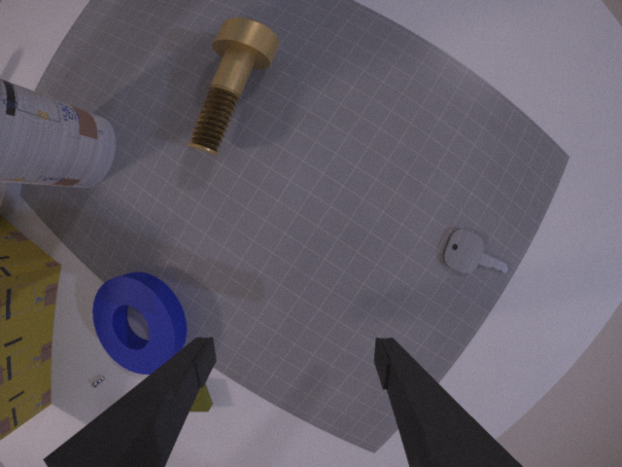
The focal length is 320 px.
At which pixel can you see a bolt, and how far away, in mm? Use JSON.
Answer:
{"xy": [231, 76], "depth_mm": 158}

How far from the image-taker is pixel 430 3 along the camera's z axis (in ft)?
0.573

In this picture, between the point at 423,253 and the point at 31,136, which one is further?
the point at 423,253

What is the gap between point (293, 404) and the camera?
0.198 meters

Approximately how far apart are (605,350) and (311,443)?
182.2 centimetres

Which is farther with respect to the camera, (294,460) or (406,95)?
(294,460)

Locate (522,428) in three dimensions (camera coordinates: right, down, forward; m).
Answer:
(1.046, 0.964, 1.105)

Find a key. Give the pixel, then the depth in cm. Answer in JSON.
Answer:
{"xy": [468, 253], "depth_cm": 18.1}

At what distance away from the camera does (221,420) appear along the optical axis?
20.3cm

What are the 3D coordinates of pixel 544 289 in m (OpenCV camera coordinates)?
(0.170, 0.041, 0.184)

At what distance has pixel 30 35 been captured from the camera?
19.3 centimetres

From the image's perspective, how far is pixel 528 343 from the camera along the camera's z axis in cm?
18.7

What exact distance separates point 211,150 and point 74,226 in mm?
140

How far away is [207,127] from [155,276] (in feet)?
0.349

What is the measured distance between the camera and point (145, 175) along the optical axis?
19.3cm

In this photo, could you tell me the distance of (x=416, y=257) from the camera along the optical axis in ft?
0.612

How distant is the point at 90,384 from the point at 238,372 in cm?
15.1

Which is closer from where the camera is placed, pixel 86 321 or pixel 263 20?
pixel 263 20

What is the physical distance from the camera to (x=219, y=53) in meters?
0.169
